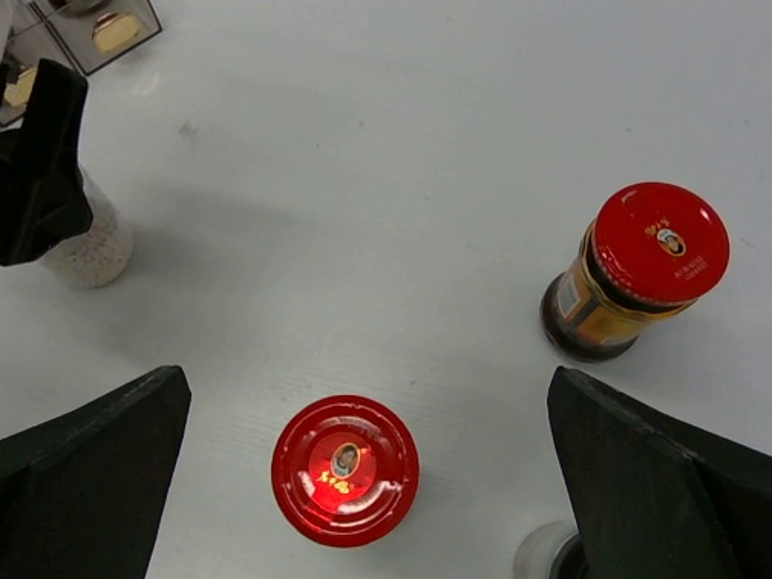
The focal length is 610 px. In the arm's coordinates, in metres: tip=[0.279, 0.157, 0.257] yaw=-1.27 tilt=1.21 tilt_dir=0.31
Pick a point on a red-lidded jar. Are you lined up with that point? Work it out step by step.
Red-lidded jar: pixel (653, 255)
Going straight down, the gripper lands at: (377, 441)
Error right in the picture ≈ 0.135 m
Error up in the picture ≈ 0.087 m
Picture right, in the arm's axes = (cos(yaw), sin(yaw)) = (cos(-1.27), sin(-1.27)) = (0.296, -0.955)
Picture up, in the arm's axes = (-sin(yaw), cos(yaw)) = (0.955, 0.296)
Move = error right × picture right + error up × picture up = 0.135 × (0.296, -0.955) + 0.087 × (0.955, 0.296) = (0.123, -0.103) m
Goal = tip + move = (0.279, 0.157) + (0.123, -0.103) = (0.402, 0.054) m
Distance to move = √(0.123² + (-0.103)²) = 0.160 m
Lined up (within 0.02 m)? 0.160 ≥ 0.02, so no
